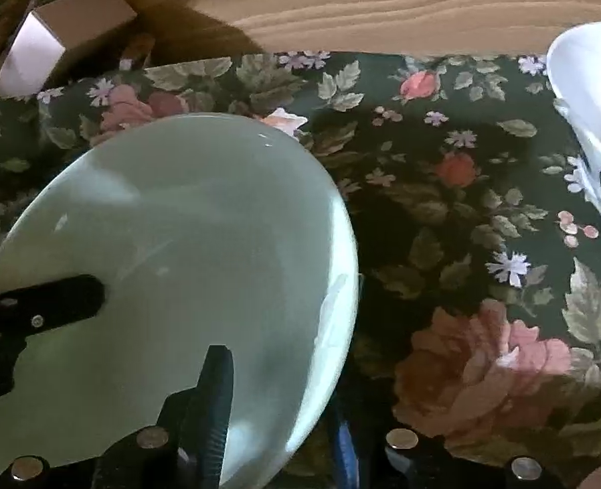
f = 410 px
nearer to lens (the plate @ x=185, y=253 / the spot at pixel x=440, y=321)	spot at pixel x=440, y=321
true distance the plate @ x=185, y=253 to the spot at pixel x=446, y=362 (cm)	10.9
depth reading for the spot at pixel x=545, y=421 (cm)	10.3
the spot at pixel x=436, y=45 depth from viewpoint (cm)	20.3
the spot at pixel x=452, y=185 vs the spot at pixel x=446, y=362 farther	spot at pixel x=452, y=185
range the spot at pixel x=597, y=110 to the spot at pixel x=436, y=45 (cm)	9.8
